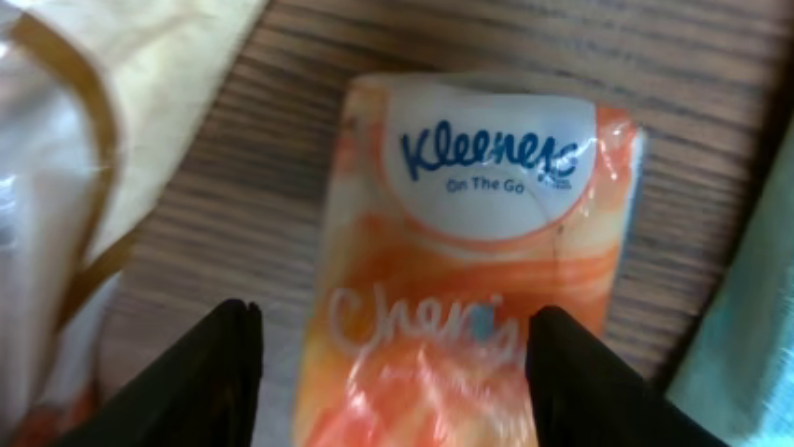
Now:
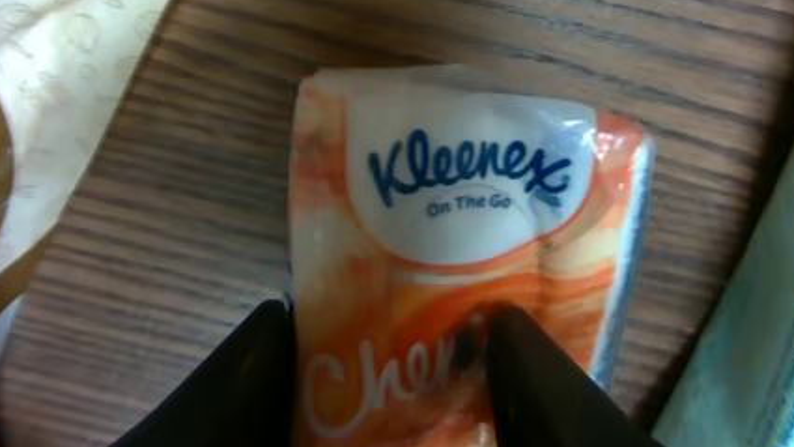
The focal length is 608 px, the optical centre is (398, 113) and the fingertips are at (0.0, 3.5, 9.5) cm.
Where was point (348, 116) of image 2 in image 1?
[387, 104]
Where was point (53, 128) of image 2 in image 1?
[153, 129]
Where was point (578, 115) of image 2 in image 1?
[582, 110]
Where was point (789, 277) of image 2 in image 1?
[773, 260]
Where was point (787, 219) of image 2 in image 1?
[773, 212]
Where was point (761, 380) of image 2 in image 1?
[752, 350]
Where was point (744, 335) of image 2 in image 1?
[739, 314]
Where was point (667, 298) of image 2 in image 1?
[673, 283]
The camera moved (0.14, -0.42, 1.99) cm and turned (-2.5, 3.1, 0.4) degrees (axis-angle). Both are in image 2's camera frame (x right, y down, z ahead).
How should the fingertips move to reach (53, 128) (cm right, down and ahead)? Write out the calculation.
Same point in image 1: (153, 129)
Lens distortion: small
Without the rotation = (153, 129) rotated by (2.5, -3.1, -0.4) degrees = (114, 104)
Disparity in x = 114 - 53 = 61 px
Pixels from centre = 114 - 398 = -284 px
Depth = (focal length * move right - pixels from centre * move ahead) / disparity = (608 * 0.14 - (-284) * 1.99) / 61 = (85.12 - (-565.16)) / 61 = 650.28 / 61 = 10.7 cm
Right of the camera = (x - centre x) * depth / focal length = (53 - 398) * 10.7 / 608 = -6.1 cm
Down from the camera = (y - centre y) * depth / focal length = (128 - 113) * 10.7 / 608 = 0.3 cm
Offset = (right, down, depth) - fingertips = (-6.1, 0.3, 10.7) - (0.0, 3.5, 9.5) = (-6.1, -3.2, 1.2) cm
Between the fingers? no
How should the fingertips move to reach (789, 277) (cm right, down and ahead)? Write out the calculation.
Same point in image 1: (773, 260)
Lens distortion: small
Without the rotation = (773, 260) rotated by (2.5, -3.1, -0.4) degrees = (727, 226)
Disparity in x = 727 - 789 = -62 px
Pixels from centre = 727 - 398 = 329 px
Depth = (focal length * move right - pixels from centre * move ahead) / disparity = (608 * 0.14 - 329 * 1.99) / (-62) = (85.12 - 654.71) / (-62) = -569.59 / (-62) = 9.2 cm
Right of the camera = (x - centre x) * depth / focal length = (789 - 398) * 9.2 / 608 = 5.9 cm
Down from the camera = (y - centre y) * depth / focal length = (277 - 113) * 9.2 / 608 = 2.5 cm
Offset = (right, down, depth) - fingertips = (5.9, 2.5, 9.2) - (0.0, 3.5, 9.5) = (5.9, -1.0, -0.3) cm
Between the fingers? no
